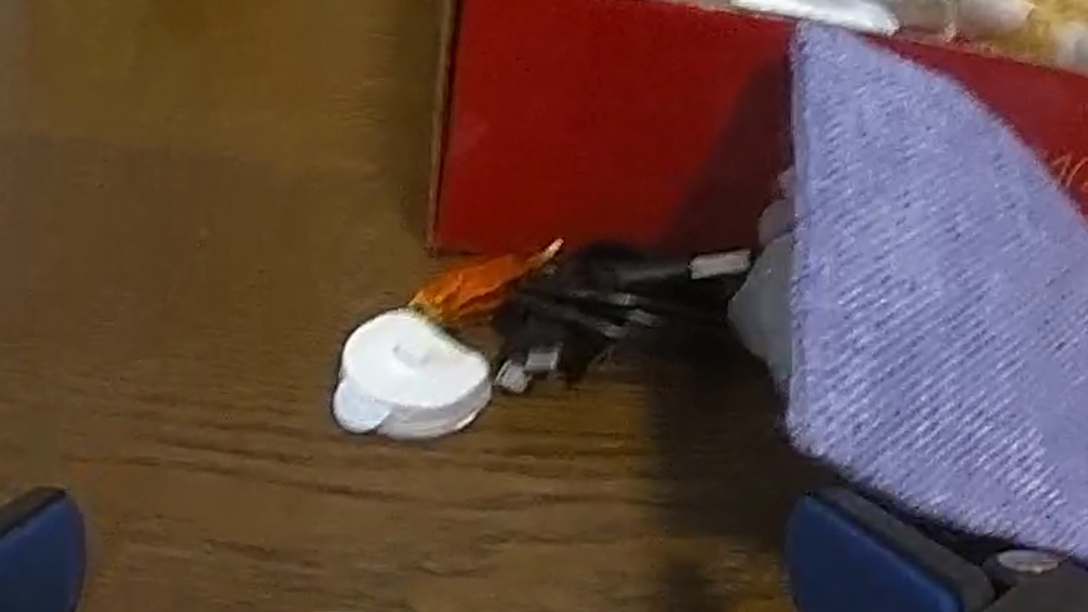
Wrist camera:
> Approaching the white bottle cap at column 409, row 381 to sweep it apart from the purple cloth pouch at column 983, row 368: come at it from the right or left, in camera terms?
Right
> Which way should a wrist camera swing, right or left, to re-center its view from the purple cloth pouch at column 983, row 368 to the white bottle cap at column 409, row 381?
Left
